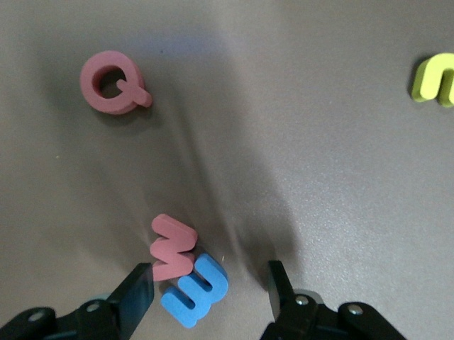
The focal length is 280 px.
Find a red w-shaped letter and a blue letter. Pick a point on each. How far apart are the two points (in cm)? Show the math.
Red w-shaped letter: pixel (172, 247), depth ≈ 14.8 cm
Blue letter: pixel (195, 290), depth ≈ 14.8 cm
Difference across the image ≈ 2.7 cm
Depth difference = 14.8 − 14.8 = 0.0 cm
Straight-line distance = √(difference across the image² + depth difference²) = √(2.7² + 0.0²) = 2.7 cm
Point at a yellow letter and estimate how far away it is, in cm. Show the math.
Location: (437, 78)
Edge pixels: (432, 56), (432, 99)
Size in the image = 99 − 56 = 43 px
True size ≈ 2.2 cm
Depth = focal length × true size / size in the image = 280 × 2.2 / 43 = 14.3 cm
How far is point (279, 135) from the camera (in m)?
0.15
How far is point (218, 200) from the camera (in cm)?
15.4
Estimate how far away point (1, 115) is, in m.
0.16
